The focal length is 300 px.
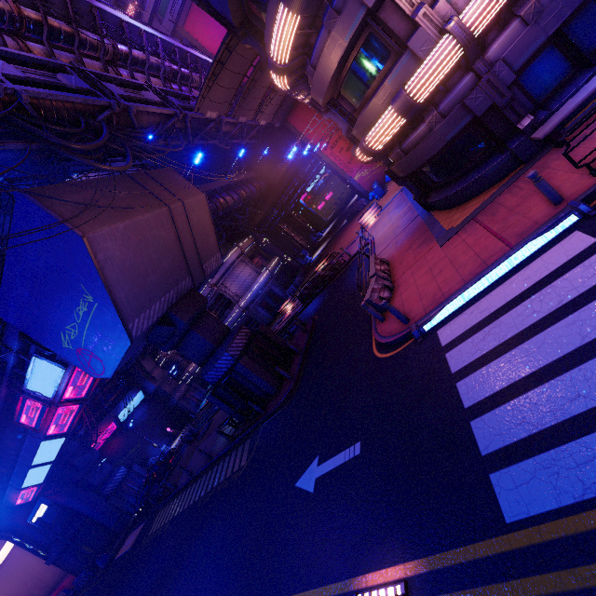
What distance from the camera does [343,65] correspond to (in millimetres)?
10781

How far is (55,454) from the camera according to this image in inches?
895

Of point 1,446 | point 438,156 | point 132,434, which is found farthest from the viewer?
point 132,434

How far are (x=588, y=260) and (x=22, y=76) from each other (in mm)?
16751

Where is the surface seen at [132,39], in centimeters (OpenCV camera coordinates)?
(-946, -1478, 1705)

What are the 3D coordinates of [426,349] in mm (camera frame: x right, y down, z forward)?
(3574, 1432, 8258)

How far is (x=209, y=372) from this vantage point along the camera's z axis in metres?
17.6

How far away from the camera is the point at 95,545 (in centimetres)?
2859

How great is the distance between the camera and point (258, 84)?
20.3 m

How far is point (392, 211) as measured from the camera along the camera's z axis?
21484mm

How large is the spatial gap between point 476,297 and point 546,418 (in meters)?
3.89

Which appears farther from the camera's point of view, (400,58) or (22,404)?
(22,404)

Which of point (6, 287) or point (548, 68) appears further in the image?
point (6, 287)

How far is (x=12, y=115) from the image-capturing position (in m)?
9.76

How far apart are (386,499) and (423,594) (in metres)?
1.68

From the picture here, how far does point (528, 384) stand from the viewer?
5.26 m

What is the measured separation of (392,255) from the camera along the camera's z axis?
599 inches

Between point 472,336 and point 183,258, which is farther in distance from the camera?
point 183,258

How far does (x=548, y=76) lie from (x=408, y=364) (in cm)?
1026

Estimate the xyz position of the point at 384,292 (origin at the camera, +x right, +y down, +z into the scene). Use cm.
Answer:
(345, -21, 1193)

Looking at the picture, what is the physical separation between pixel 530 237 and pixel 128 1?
51167 millimetres

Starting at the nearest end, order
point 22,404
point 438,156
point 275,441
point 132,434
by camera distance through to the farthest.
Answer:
point 438,156, point 275,441, point 22,404, point 132,434

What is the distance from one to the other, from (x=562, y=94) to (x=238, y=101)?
56.3 feet
